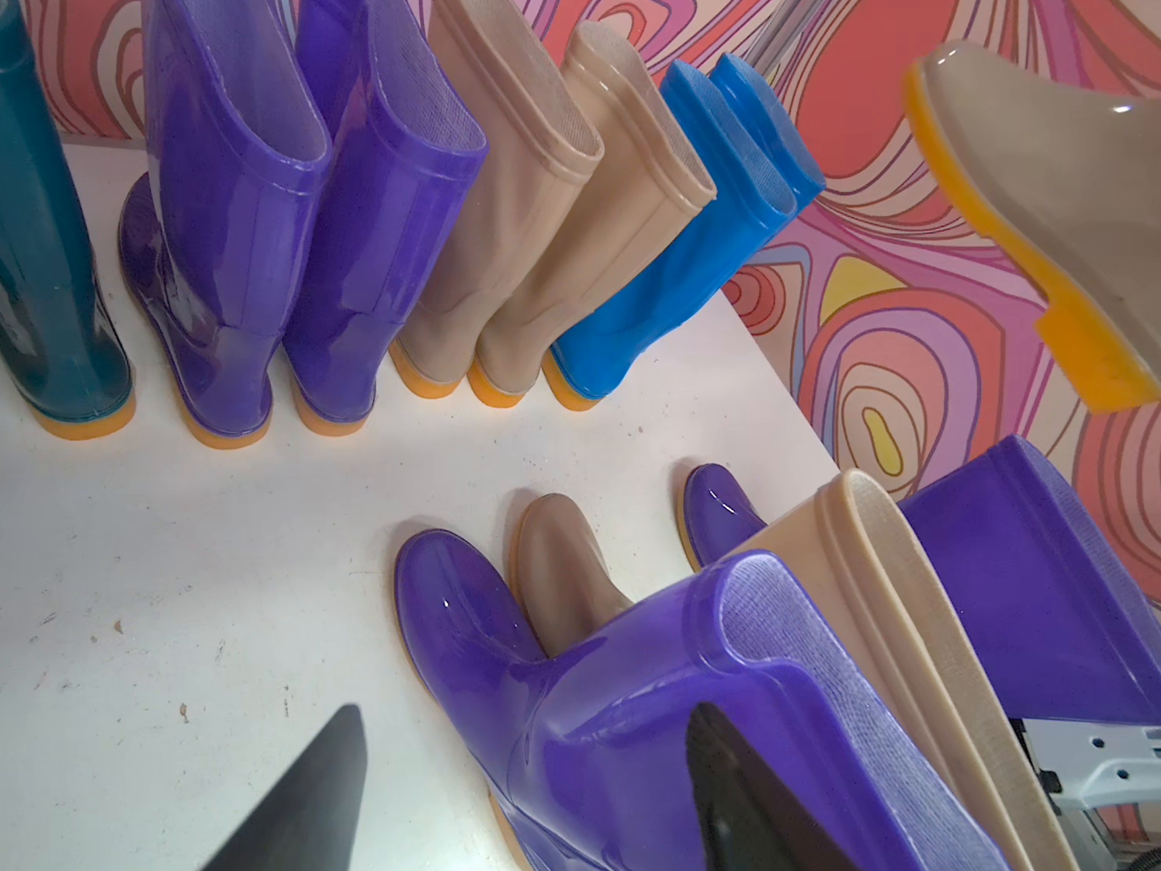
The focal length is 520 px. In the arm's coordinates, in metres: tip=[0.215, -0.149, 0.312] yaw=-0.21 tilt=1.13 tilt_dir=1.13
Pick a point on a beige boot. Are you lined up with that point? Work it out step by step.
Beige boot: pixel (649, 187)
Where the gripper would land if lowered vertically: (312, 797)
Gap right in the picture ≈ 0.110 m
Gap up in the picture ≈ 0.303 m
Picture right, in the arm's axes = (cos(yaw), sin(yaw)) = (cos(-0.21), sin(-0.21)) = (0.978, -0.208)
Picture up, in the arm's axes = (-sin(yaw), cos(yaw)) = (0.208, 0.978)
Move = gap right * picture right + gap up * picture up = 0.110 * (0.978, -0.208) + 0.303 * (0.208, 0.978) = (0.171, 0.273) m
New position = tip + move = (0.215, -0.149) + (0.171, 0.273) = (0.386, 0.124) m
Length of the move = sqrt(0.171^2 + 0.273^2) = 0.322 m
Lined up (within 0.02 m)? 0.322 >= 0.02, so no
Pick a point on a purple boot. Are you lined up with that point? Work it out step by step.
Purple boot: pixel (220, 209)
Where the gripper would land if lowered vertically: (312, 797)
Gap right in the picture ≈ -0.102 m
Gap up in the picture ≈ 0.177 m
Picture right, in the arm's axes = (cos(yaw), sin(yaw)) = (cos(-0.21), sin(-0.21)) = (0.978, -0.208)
Picture up, in the arm's axes = (-sin(yaw), cos(yaw)) = (0.208, 0.978)
Move = gap right * picture right + gap up * picture up = -0.102 * (0.978, -0.208) + 0.177 * (0.208, 0.978) = (-0.063, 0.194) m
New position = tip + move = (0.215, -0.149) + (-0.063, 0.194) = (0.152, 0.045) m
Length of the move = sqrt((-0.063)^2 + 0.194^2) = 0.204 m
Lined up (within 0.02 m)? 0.204 >= 0.02, so no
